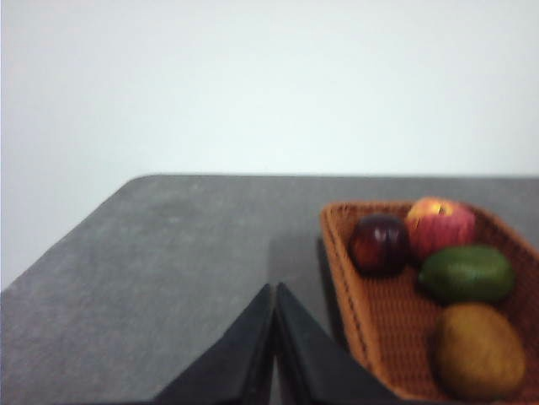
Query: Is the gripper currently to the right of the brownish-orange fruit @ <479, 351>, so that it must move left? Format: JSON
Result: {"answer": false}
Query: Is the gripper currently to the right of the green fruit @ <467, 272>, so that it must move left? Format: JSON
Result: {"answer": false}
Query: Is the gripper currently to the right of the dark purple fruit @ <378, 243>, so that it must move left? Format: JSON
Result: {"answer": false}
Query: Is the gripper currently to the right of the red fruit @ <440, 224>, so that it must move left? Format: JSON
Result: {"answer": false}
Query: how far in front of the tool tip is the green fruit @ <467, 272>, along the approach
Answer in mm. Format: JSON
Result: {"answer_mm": 192}
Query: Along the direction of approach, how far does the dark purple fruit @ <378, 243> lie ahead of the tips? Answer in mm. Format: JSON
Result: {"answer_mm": 238}
